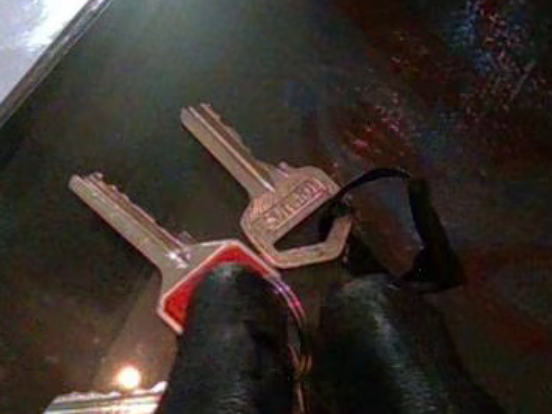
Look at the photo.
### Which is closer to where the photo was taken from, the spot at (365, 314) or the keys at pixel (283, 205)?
the spot at (365, 314)

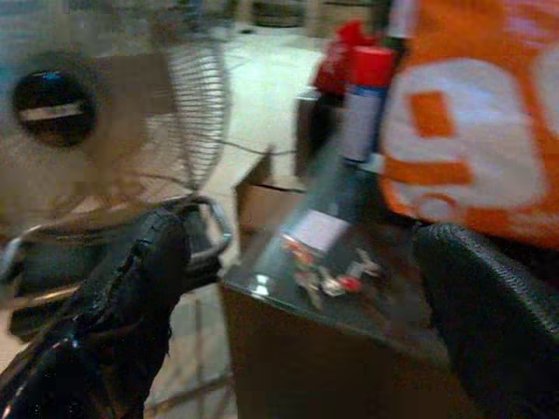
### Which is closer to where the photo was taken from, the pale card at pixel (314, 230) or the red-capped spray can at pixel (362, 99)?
the pale card

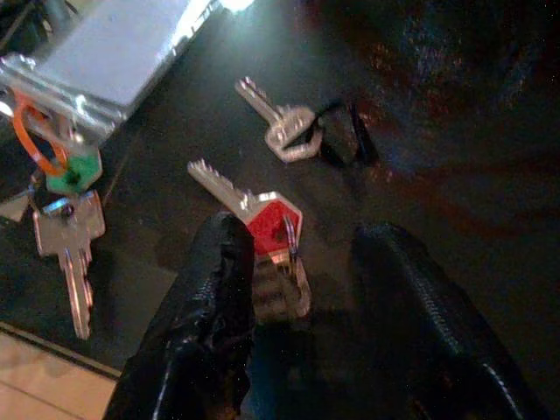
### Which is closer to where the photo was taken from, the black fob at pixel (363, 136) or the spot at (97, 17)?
the black fob at pixel (363, 136)

